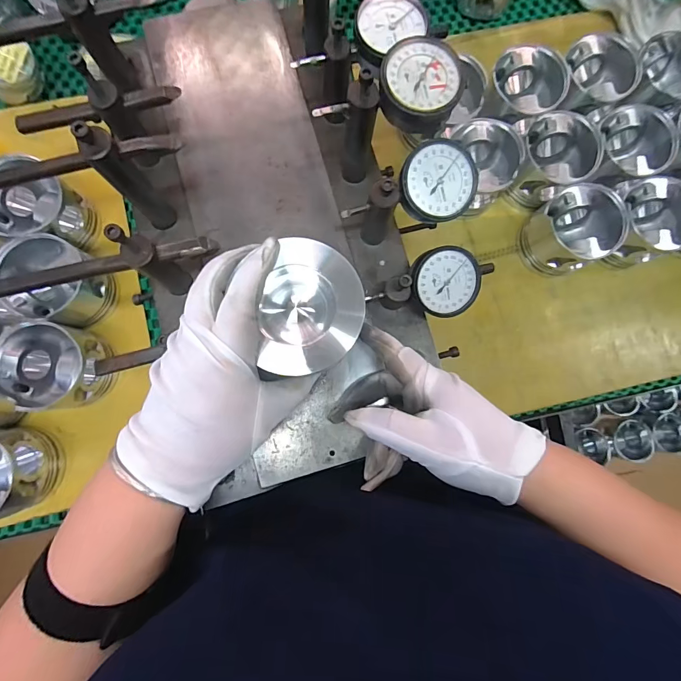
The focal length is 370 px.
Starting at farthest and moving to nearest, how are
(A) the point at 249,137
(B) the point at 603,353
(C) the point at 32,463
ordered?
(B) the point at 603,353 → (C) the point at 32,463 → (A) the point at 249,137

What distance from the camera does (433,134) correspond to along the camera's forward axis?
1.462ft

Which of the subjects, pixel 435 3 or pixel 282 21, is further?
pixel 435 3

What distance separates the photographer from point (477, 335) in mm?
483

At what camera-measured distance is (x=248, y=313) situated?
21.5 centimetres

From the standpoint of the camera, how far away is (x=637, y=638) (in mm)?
205

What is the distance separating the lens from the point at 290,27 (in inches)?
14.10

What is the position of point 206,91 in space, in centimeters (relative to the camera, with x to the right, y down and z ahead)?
(-12.0, -22.3, 33.3)

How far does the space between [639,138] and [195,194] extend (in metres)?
0.537

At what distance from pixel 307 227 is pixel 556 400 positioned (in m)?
0.384

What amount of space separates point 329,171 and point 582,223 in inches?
13.03

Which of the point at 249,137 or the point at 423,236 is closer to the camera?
the point at 249,137

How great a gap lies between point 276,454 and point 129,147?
23.6 cm

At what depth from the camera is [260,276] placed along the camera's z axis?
0.724 ft

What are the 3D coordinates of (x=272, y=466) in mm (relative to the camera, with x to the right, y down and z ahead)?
(-54, 100, 295)

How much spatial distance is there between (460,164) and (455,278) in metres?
0.082

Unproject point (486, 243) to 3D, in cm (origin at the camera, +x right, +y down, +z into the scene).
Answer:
(19.3, -12.7, 49.1)

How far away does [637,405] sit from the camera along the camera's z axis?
90.1 centimetres

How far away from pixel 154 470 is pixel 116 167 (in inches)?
7.72

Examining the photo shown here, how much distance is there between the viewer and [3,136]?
46.9 centimetres

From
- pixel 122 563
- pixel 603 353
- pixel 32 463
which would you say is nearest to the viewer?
pixel 122 563

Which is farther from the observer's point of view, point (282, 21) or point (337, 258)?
point (282, 21)

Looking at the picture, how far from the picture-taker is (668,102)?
18.02 inches
